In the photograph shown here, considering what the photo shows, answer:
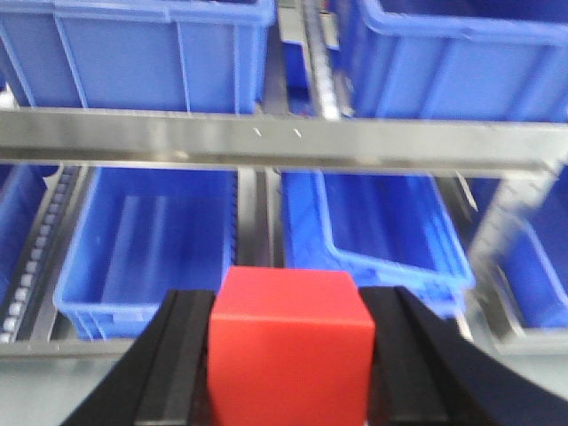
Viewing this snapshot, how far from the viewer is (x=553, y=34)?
0.55 meters

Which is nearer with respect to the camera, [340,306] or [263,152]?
[340,306]

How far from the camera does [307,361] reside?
0.09m

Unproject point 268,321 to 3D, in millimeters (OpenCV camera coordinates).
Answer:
(-3, 25, 89)

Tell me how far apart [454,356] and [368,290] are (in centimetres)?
3.2

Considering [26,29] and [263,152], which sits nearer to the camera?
[26,29]

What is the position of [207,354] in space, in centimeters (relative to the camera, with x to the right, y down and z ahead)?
(-1.6, 3.4, 9.5)

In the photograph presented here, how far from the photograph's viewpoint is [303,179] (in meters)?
0.94

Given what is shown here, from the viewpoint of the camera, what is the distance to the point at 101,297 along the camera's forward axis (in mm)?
1021

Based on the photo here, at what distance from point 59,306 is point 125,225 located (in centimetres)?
36.3

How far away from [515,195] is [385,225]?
0.33m

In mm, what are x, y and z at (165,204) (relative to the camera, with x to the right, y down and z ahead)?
(-330, 21, 1224)

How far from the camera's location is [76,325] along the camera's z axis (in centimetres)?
88.8

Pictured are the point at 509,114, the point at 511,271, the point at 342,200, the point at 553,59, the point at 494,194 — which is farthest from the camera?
the point at 342,200

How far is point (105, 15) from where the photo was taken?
48.8 centimetres

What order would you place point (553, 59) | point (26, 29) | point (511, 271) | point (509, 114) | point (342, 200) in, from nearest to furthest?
point (26, 29) < point (553, 59) < point (509, 114) < point (511, 271) < point (342, 200)

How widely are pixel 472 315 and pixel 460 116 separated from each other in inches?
26.11

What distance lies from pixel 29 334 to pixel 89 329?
0.23 m

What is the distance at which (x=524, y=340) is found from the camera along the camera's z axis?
1.03 metres

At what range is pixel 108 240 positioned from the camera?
3.630ft

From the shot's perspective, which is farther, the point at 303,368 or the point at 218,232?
the point at 218,232

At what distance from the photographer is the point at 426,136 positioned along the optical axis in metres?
0.66

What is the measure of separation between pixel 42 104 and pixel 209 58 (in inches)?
9.31
